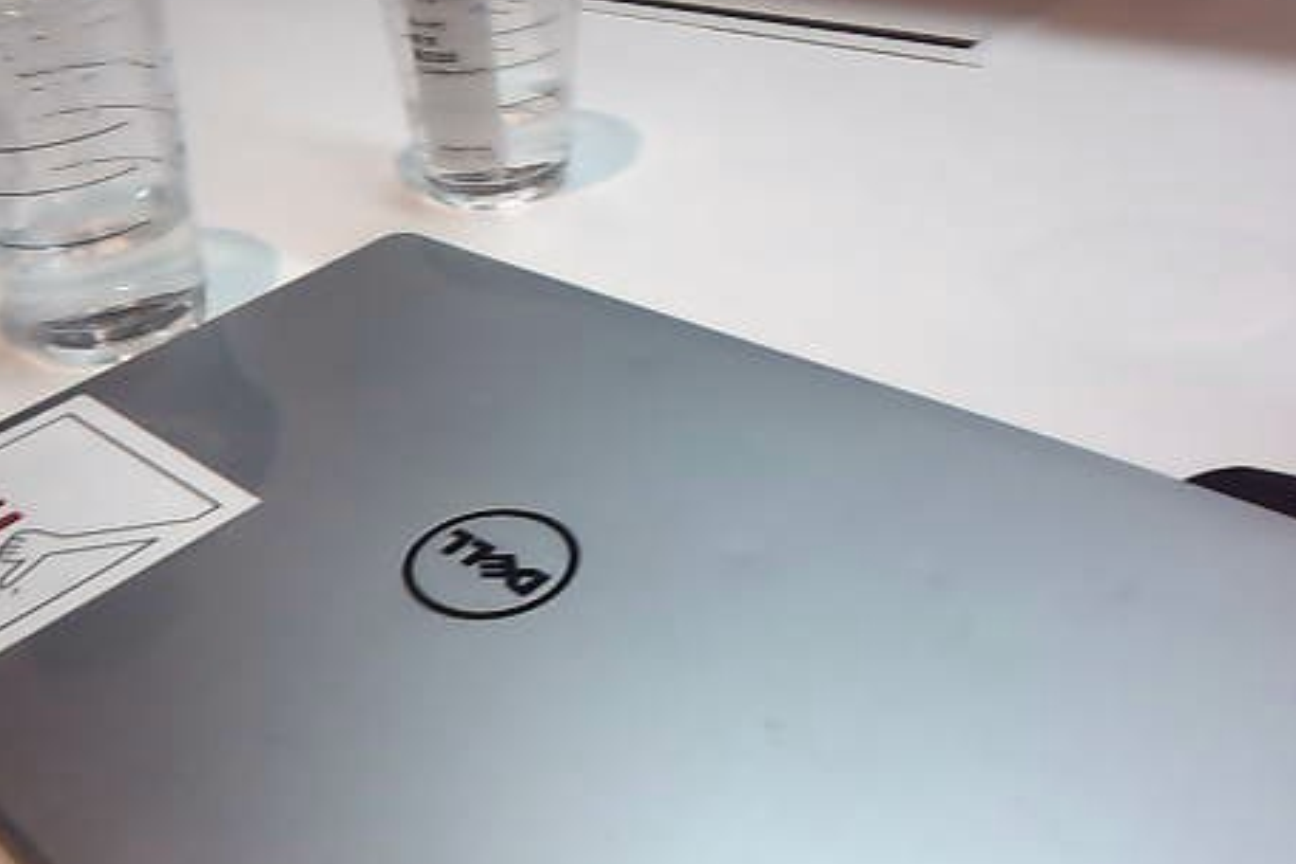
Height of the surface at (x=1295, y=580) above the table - 0.027 m
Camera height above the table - 0.204 m
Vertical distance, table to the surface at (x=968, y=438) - 0.026 m
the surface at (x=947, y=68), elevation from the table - 0.000 m
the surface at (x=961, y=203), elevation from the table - 0.000 m
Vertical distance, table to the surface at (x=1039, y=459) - 0.027 m
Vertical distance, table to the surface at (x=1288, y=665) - 0.026 m
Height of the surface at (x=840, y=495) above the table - 0.026 m
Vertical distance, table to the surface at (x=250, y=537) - 0.023 m
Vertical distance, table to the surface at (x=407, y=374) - 0.023 m
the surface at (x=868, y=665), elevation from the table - 0.025 m
